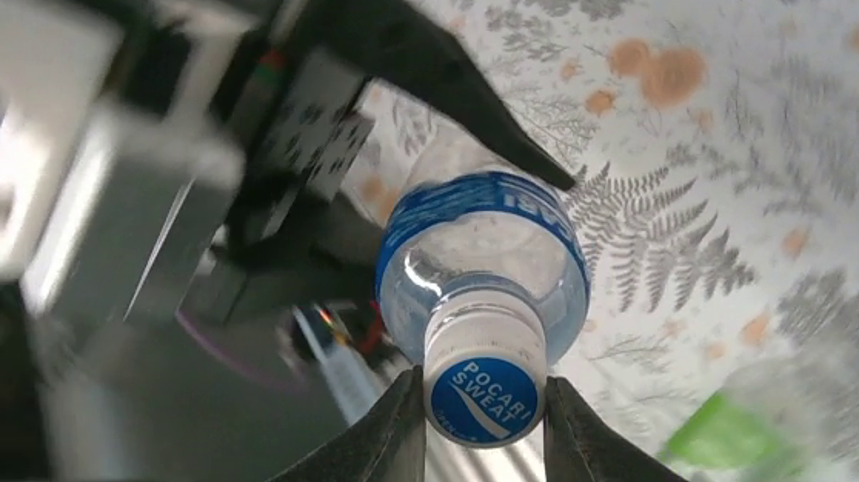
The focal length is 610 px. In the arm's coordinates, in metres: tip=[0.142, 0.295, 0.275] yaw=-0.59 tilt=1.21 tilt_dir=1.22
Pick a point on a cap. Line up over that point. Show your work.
Cap: at (485, 387)
Going straight down, the gripper lands at: (697, 435)
Error right in the picture ≈ 0.009 m, after correcting for the viewing angle (in raw pixels, the point is left of the landing spot)
Error up in the picture ≈ -0.002 m
Picture right, in the arm's axes = (cos(yaw), sin(yaw)) = (cos(-0.59), sin(-0.59)) = (0.831, -0.556)
Picture up, in the arm's axes = (-sin(yaw), cos(yaw)) = (0.556, 0.831)
Move = error right × picture right + error up × picture up = 0.009 × (0.831, -0.556) + (-0.002) × (0.556, 0.831) = (0.006, -0.007) m
Target = tip + move = (0.142, 0.295) + (0.006, -0.007) = (0.148, 0.288) m
Length of the move = √(0.006² + (-0.007)²) = 0.009 m
Already lined up (within 0.02 m)? 0.009 < 0.02, so yes
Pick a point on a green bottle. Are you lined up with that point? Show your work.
Green bottle: at (739, 425)
Going straight down, the gripper lands at: (697, 435)
Error right in the picture ≈ 0.022 m
Error up in the picture ≈ 0.004 m
Picture right, in the arm's axes = (cos(yaw), sin(yaw)) = (cos(-0.59), sin(-0.59)) = (0.831, -0.556)
Picture up, in the arm's axes = (-sin(yaw), cos(yaw)) = (0.556, 0.831)
Move = error right × picture right + error up × picture up = 0.022 × (0.831, -0.556) + 0.004 × (0.556, 0.831) = (0.021, -0.009) m
Target = tip + move = (0.142, 0.295) + (0.021, -0.009) = (0.163, 0.286) m
Length of the move = √(0.021² + (-0.009)²) = 0.023 m
Lined up (within 0.02 m)? 0.023 ≥ 0.02, so no
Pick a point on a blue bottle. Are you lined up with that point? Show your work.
Blue bottle: at (485, 256)
Going straight down, the gripper lands at: (697, 435)
Error right in the picture ≈ -0.006 m
Error up in the picture ≈ 0.037 m
Picture right, in the arm's axes = (cos(yaw), sin(yaw)) = (cos(-0.59), sin(-0.59)) = (0.831, -0.556)
Picture up, in the arm's axes = (-sin(yaw), cos(yaw)) = (0.556, 0.831)
Move = error right × picture right + error up × picture up = -0.006 × (0.831, -0.556) + 0.037 × (0.556, 0.831) = (0.016, 0.034) m
Target = tip + move = (0.142, 0.295) + (0.016, 0.034) = (0.158, 0.329) m
Length of the move = √(0.016² + 0.034²) = 0.038 m
Lined up (within 0.02 m)? 0.038 ≥ 0.02, so no
